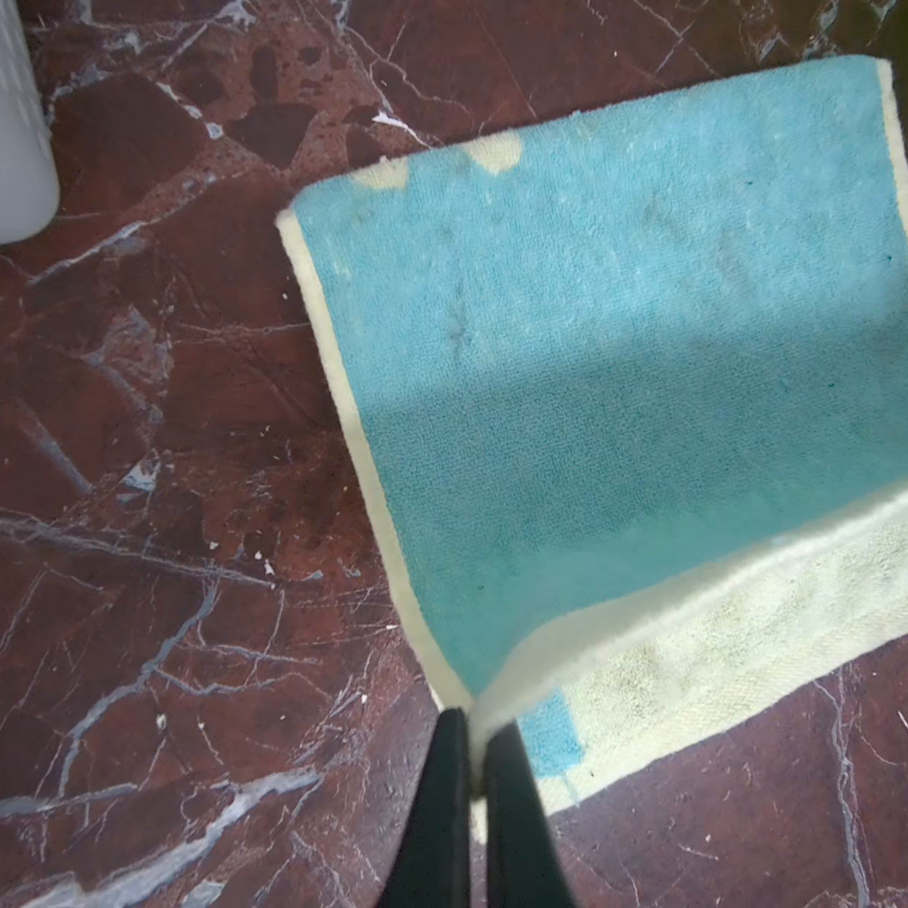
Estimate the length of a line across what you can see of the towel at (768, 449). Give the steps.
Actual size ≈ 23.4 cm
Opposite edges: (614, 105), (859, 653)
Apparent size = √((859 − 614)² + (653 − 105)²) = 600 px
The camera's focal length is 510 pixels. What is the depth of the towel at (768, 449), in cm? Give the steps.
Distance = focal length × actual size / apparent size = 510 × 23.4 / 600 = 19.9 cm
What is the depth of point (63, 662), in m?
0.173
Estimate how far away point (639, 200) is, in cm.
20.6
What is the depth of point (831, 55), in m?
0.231
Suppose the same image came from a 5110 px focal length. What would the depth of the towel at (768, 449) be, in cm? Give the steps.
Distance = focal length × actual size / apparent size = 5110 × 23.4 / 600 = 199.3 cm
